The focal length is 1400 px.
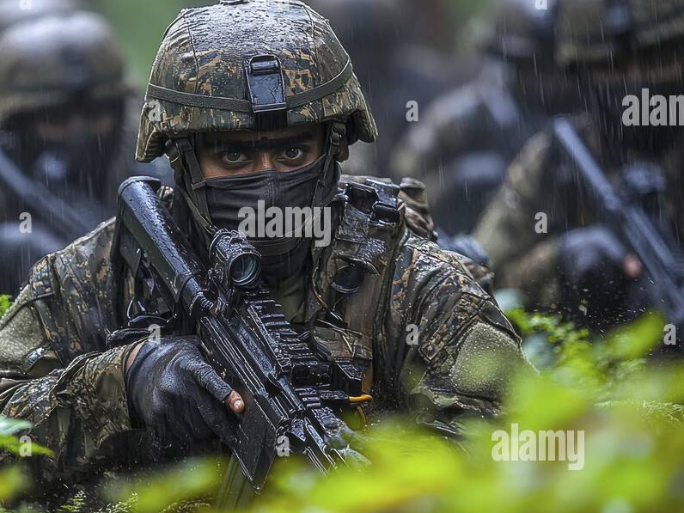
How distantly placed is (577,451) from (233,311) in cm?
194

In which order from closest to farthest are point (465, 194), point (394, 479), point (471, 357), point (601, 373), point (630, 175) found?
point (394, 479)
point (471, 357)
point (601, 373)
point (630, 175)
point (465, 194)

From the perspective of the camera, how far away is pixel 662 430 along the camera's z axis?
7.34 feet

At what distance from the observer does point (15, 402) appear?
13.3 feet

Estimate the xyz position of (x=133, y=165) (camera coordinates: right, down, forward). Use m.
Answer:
(-1.24, -0.54, 8.29)

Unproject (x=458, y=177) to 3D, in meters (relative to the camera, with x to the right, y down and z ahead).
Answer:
(0.95, -0.64, 11.48)

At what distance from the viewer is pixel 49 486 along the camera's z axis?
4140 millimetres

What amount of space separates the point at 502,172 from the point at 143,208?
7397mm

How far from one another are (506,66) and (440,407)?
811 centimetres

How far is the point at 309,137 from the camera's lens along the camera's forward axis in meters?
4.11

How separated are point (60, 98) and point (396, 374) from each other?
467 cm

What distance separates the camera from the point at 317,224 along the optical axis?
4.13 m

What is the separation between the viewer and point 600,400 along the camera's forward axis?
15.5 ft

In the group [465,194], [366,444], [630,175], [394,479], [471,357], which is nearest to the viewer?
[394,479]

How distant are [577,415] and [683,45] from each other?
20.9 ft

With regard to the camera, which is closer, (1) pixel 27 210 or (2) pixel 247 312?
(2) pixel 247 312

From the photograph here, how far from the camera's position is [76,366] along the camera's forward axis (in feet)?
13.3

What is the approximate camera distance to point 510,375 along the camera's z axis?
13.5 ft

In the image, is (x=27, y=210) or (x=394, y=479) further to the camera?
(x=27, y=210)

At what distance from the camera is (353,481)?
1848mm

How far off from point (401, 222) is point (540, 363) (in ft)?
5.19

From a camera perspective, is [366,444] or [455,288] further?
[455,288]

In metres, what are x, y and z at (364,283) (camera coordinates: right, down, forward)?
(0.07, 0.08, 4.23)
